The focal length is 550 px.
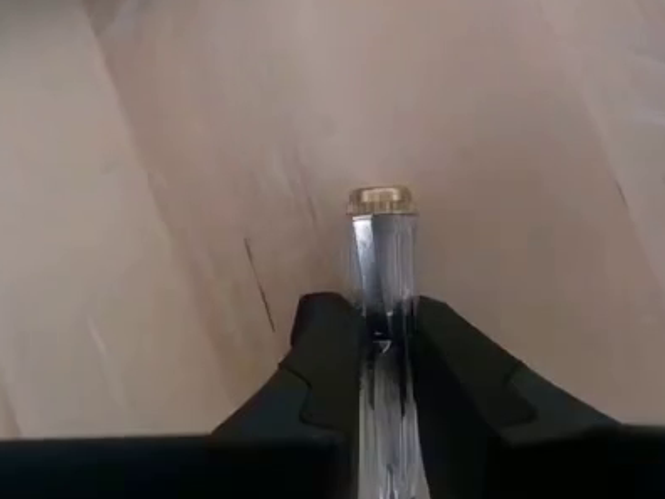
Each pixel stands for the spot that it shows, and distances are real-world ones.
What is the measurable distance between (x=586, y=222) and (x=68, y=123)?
0.089 m

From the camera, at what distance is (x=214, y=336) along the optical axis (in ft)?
0.310

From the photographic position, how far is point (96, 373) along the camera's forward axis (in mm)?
96

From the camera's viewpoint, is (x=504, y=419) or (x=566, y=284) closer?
(x=504, y=419)

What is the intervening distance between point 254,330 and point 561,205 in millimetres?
56

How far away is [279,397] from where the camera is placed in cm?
6.7

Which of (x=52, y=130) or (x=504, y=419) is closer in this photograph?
(x=504, y=419)

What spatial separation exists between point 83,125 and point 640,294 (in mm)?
99

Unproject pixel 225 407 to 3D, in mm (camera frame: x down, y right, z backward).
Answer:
(27, -18, -95)

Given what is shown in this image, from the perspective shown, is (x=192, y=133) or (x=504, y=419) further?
(x=192, y=133)

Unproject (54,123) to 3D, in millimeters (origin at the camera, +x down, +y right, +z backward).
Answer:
(-22, -48, -93)

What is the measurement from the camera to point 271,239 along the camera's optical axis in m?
0.093

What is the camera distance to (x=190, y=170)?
0.305 ft

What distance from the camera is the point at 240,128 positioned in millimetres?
92

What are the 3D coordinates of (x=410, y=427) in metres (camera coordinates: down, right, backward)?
(0.030, 0.013, -0.095)

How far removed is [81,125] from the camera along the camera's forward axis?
0.306 feet

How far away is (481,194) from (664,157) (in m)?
0.031

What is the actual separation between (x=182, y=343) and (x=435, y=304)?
0.044 meters

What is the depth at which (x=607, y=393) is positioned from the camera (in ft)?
0.303

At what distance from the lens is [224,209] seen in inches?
3.66

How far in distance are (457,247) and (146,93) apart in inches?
2.31
